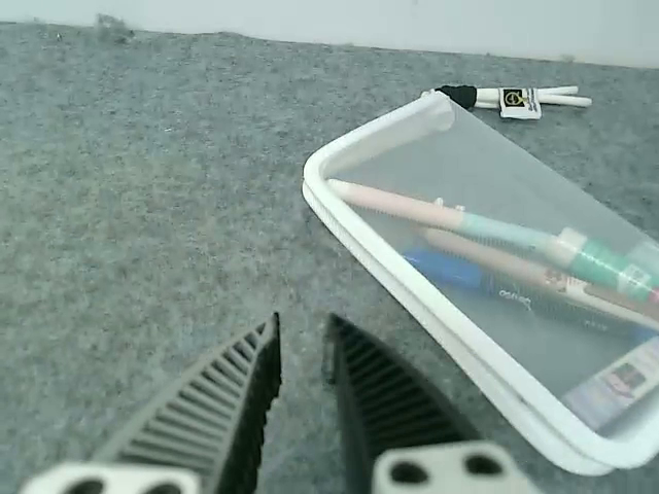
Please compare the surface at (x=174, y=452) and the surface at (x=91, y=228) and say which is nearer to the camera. Pretty sure it's the surface at (x=174, y=452).
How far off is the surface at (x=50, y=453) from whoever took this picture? About 0.186 metres from the camera.
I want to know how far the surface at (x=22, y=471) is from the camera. 0.181 metres from the camera.
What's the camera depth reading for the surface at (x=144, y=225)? The depth is 0.262 metres.
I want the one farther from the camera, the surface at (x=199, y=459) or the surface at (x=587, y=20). I'd go with the surface at (x=587, y=20).
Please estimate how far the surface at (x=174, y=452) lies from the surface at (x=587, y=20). Estimated: 0.500 metres.
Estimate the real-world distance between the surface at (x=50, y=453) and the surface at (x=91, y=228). Straight line: 0.121 metres.
